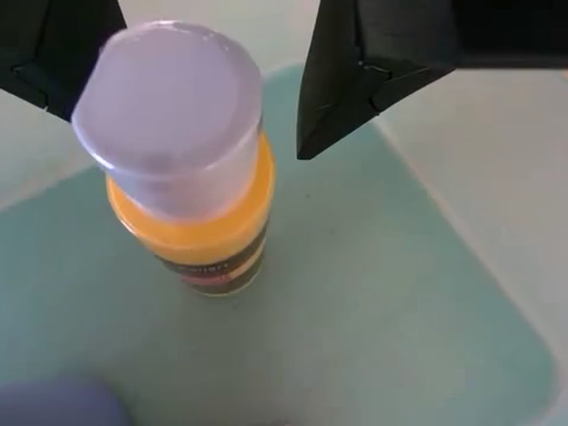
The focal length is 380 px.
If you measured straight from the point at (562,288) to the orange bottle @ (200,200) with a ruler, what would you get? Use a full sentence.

Taking depth into account, the point at (562,288) and the orange bottle @ (200,200) are 6.1 inches apart.

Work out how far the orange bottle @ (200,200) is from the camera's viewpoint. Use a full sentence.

The picture puts the orange bottle @ (200,200) at a depth of 2.6 inches.

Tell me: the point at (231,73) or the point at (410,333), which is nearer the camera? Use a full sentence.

Weighing the point at (231,73) against the point at (410,333) for camera distance, the nearer is the point at (231,73).

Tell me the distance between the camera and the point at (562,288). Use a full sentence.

The camera is separated from the point at (562,288) by 6.0 inches.

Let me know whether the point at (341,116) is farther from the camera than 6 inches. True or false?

False.

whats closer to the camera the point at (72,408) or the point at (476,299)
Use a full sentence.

Between the point at (476,299) and the point at (72,408), the nearer to the camera turns out to be the point at (72,408).

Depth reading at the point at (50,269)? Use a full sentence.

Relative to the camera, the point at (50,269) sits at a depth of 5.6 inches.

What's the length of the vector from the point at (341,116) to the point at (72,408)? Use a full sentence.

distance from the point at (341,116) to the point at (72,408) is roughly 5.2 inches

